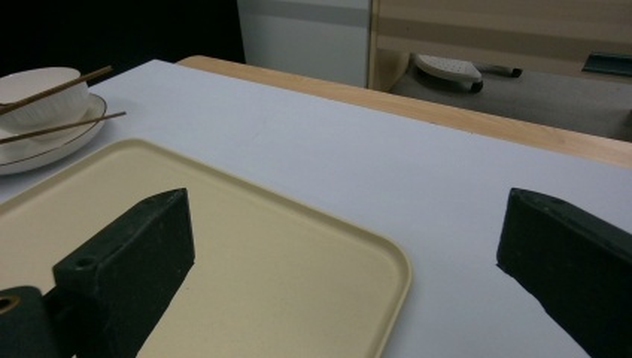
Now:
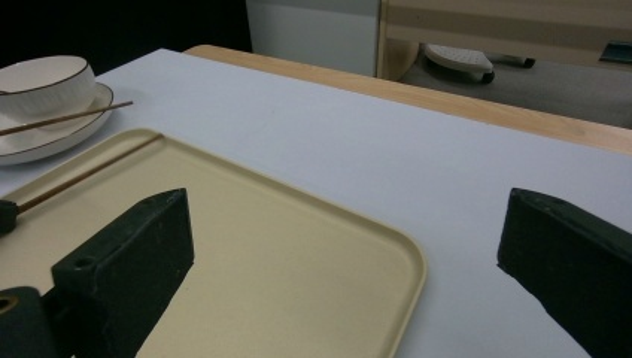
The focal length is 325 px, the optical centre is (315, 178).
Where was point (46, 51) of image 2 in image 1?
[39, 61]
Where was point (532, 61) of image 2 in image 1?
[520, 71]
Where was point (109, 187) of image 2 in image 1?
[102, 196]
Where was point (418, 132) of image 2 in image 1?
[405, 141]
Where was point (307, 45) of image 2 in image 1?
[300, 55]
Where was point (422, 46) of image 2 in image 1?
[412, 57]
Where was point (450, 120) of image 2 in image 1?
[436, 129]
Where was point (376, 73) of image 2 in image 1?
[367, 83]
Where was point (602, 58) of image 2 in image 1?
[585, 69]
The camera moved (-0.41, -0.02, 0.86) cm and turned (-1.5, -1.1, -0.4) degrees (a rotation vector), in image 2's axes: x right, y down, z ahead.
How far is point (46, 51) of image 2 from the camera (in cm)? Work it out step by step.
Match in image 1: (39, 61)
Lens distortion: small
With the camera's turn undone = (39, 61) rotated by (1.5, 1.1, 0.4) degrees = (48, 51)
Parallax in x = 48 − 46 = 2 px, too small to triangulate
Estimated depth ≈ 93.5 cm
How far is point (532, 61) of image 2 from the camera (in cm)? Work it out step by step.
Match in image 1: (520, 71)
Lens distortion: small
With the camera's turn undone = (520, 71) rotated by (1.5, 1.1, 0.4) degrees = (532, 62)
Parallax in y = 62 − 61 = 1 px, too small to triangulate
Estimated depth ≈ 176.2 cm
